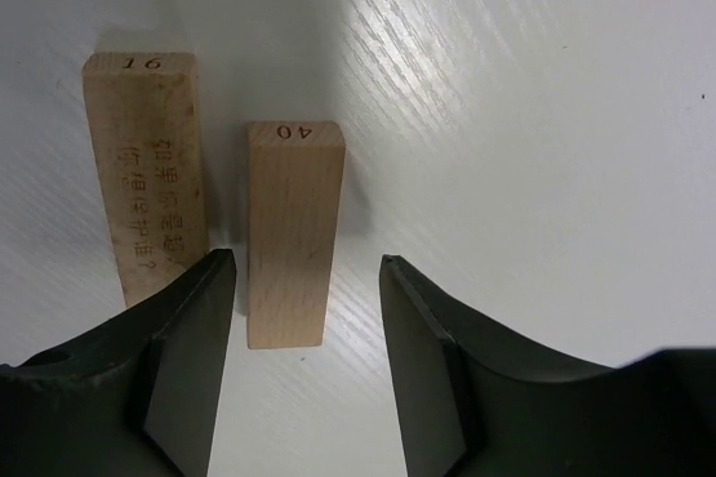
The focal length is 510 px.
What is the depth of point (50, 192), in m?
0.138
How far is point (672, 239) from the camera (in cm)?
18.3
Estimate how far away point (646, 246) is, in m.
0.183
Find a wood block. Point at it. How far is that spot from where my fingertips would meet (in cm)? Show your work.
Where the fingertips would meet: pixel (303, 265), depth ≈ 14.9 cm
Wood block: pixel (296, 159), depth ≈ 12.7 cm
Ahead = object depth - fingertip depth = 12.7 - 14.9 = -2.2 cm
Right of the fingertips ≈ -0.1 cm
Down from the fingertips ≈ -3.0 cm
Total distance = √(ahead² + right² + down²) = √((-2.2)² + (-0.1)² + (-3.0)²) = 3.7 cm
